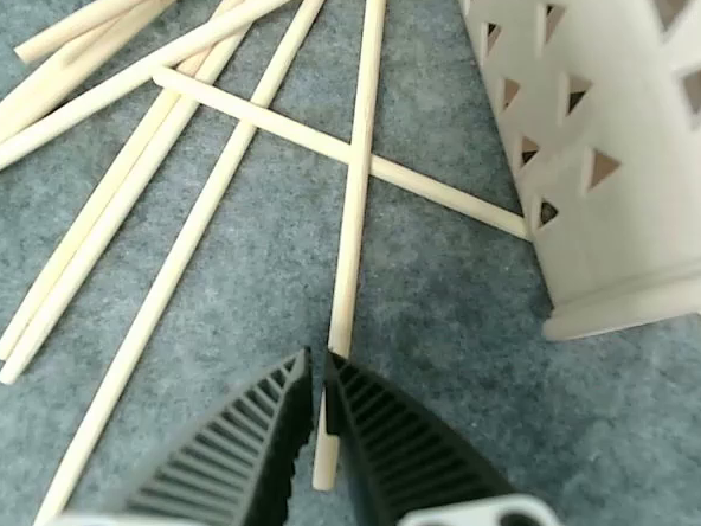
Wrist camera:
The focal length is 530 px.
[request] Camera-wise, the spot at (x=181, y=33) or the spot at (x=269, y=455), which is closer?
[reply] The spot at (x=269, y=455)
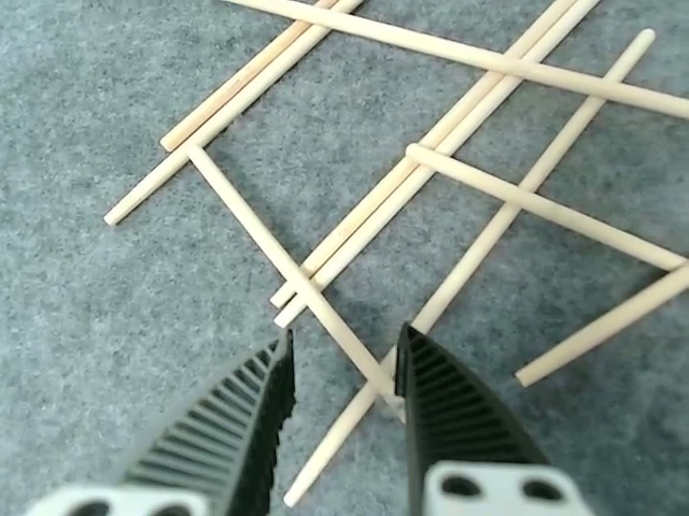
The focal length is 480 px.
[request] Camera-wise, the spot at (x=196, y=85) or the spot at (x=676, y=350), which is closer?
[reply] The spot at (x=676, y=350)
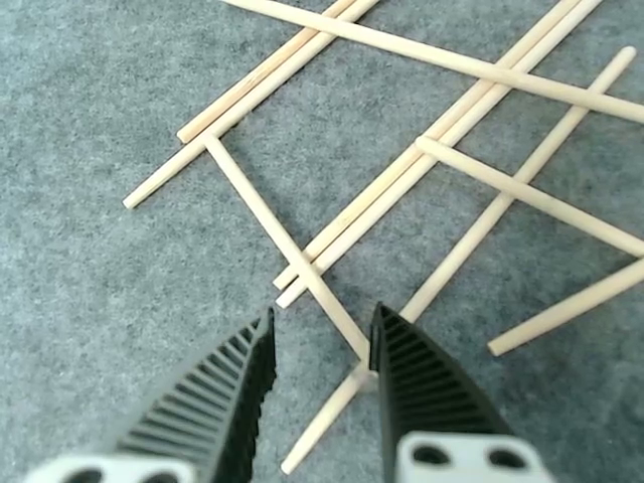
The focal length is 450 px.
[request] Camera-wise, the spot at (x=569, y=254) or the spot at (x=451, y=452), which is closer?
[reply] The spot at (x=451, y=452)
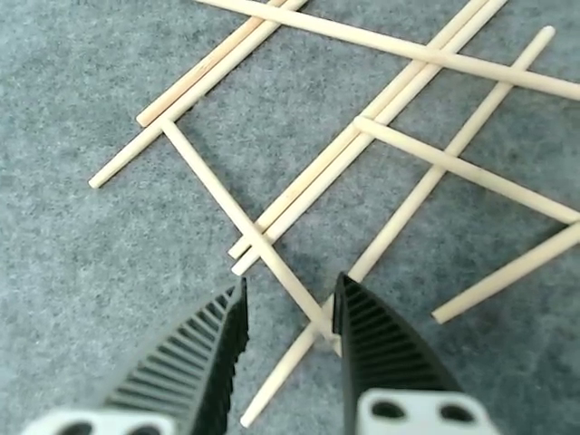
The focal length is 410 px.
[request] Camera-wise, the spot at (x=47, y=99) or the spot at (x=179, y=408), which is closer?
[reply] The spot at (x=179, y=408)
